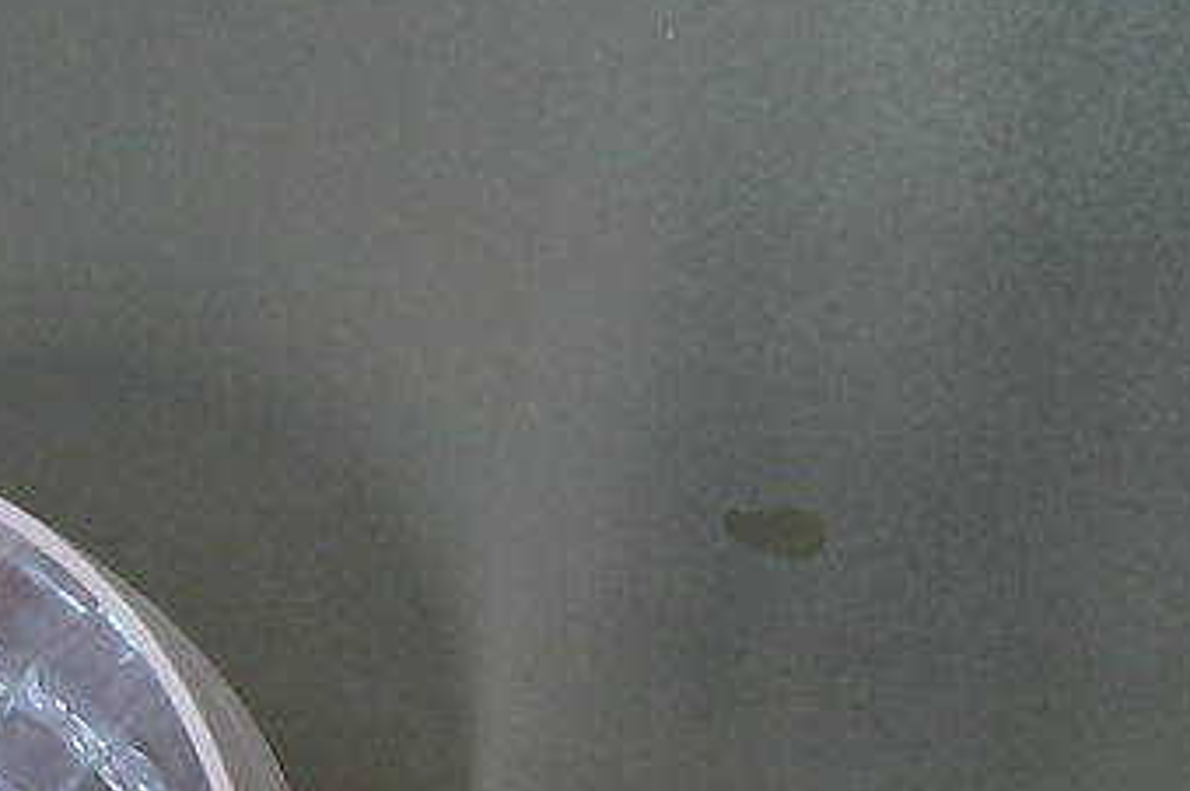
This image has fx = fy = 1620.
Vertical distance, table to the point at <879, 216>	0 mm.
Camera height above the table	339 mm.
